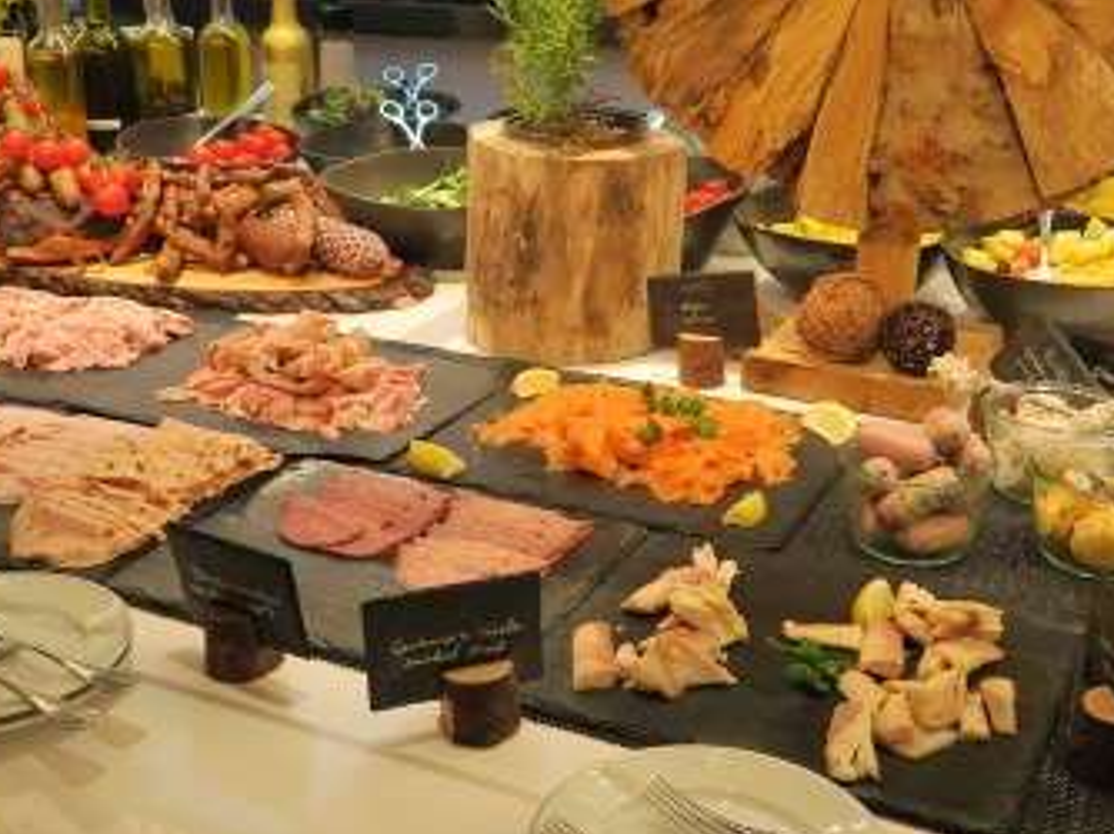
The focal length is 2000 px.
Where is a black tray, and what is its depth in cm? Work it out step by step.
Position in the image: (805, 715)
Edge pixels: (545, 642), (1045, 735)
Size in pixels = sqrt((1045 - 545)^2 + (735 - 642)^2) = 509 px
Physical size ≈ 30.1 cm
Distance = focal length * physical size / size in pixels = 2000 * 30.1 / 509 = 118.3 cm
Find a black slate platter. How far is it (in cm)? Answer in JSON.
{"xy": [175, 368], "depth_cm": 175.5}
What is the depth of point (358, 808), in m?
1.106
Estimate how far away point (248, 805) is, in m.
1.110
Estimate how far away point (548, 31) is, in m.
1.672
